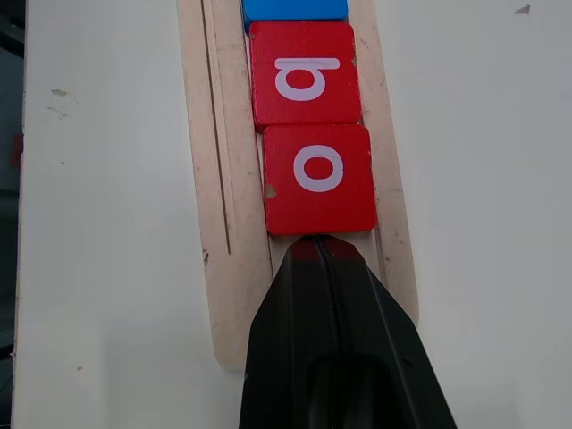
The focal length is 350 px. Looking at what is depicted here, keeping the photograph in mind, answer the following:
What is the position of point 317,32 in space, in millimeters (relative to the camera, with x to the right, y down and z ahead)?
(11, -54, 104)

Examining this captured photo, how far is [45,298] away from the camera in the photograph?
0.363 feet

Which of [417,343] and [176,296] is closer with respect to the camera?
[417,343]

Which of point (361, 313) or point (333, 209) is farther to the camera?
point (333, 209)

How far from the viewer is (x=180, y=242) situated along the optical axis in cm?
11.3

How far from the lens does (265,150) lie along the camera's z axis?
0.321 ft

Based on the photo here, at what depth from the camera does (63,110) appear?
4.67 inches

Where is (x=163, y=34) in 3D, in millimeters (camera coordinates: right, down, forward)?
(-42, -63, 123)

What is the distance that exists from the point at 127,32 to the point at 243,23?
4.5 cm

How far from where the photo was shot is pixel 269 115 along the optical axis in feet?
0.326

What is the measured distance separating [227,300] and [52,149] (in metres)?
0.079

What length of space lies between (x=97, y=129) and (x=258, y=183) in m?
0.061

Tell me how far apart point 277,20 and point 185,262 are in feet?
0.260

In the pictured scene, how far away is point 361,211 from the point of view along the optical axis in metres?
0.095

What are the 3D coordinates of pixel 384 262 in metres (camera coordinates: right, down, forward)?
(0.031, 0.014, 0.106)

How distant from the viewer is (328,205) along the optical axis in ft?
0.310

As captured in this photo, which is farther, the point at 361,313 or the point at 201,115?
the point at 201,115

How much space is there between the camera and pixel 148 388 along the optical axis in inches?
4.23

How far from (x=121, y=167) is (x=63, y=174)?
0.064 feet

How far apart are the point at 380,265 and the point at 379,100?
0.179 ft

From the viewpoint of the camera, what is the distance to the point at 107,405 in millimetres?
108
